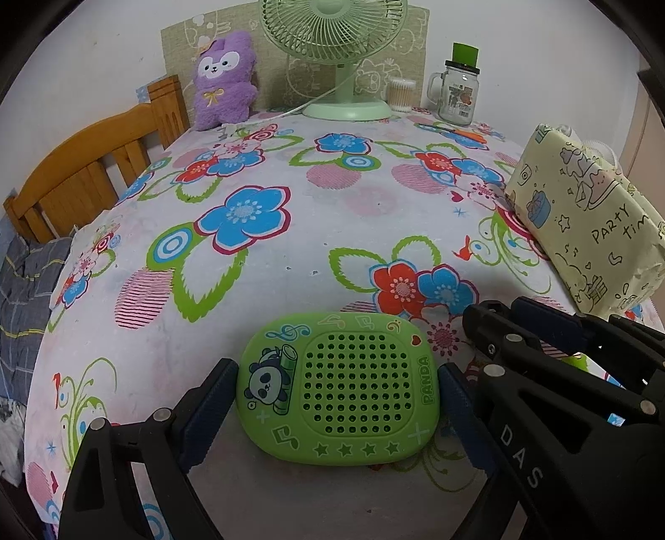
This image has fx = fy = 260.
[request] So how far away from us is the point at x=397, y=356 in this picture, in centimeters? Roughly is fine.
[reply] 11 cm
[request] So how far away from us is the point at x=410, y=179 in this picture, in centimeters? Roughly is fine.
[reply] 24 cm
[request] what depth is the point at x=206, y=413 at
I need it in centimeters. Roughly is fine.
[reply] 7 cm
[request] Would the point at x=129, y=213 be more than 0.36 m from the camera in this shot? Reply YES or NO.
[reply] NO
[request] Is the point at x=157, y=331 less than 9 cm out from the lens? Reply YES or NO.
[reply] NO
